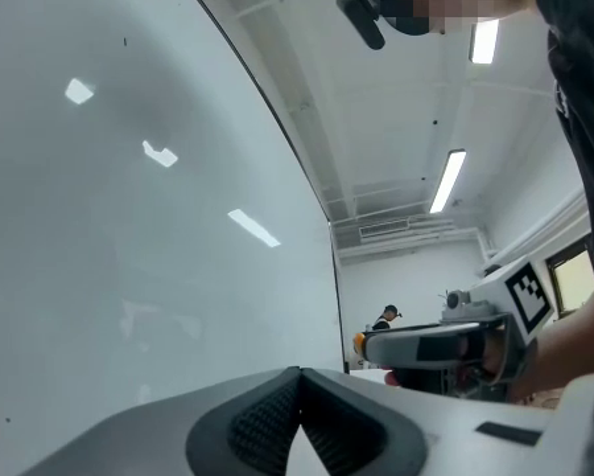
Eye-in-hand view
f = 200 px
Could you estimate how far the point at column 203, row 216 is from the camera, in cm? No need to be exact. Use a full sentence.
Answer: The camera is separated from the point at column 203, row 216 by 17 cm.
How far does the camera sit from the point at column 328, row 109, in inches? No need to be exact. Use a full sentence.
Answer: The point at column 328, row 109 appears at a camera distance of 78 in.
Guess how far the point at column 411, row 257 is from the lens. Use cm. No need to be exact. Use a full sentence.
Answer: The point at column 411, row 257 sits 369 cm from the camera.
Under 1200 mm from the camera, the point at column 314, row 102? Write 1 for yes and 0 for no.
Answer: 0
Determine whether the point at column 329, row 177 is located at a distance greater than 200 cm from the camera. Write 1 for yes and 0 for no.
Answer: 1
